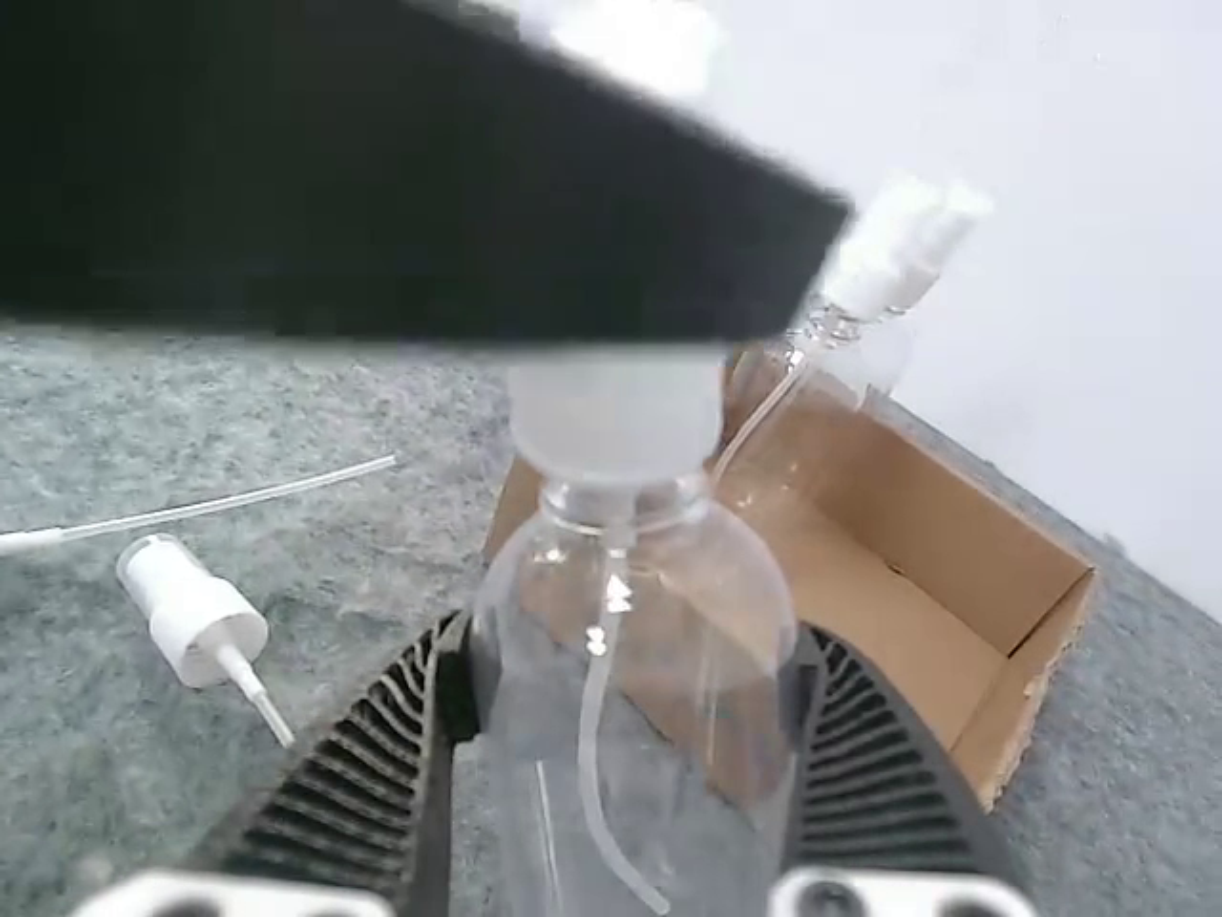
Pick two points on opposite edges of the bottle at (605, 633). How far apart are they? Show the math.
True span ≈ 4.3 cm
Edges: (472, 633), (795, 633)
Span in pixels = 795 - 472 = 323 px
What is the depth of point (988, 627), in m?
0.33
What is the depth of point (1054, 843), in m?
0.27
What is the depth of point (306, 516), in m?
0.27
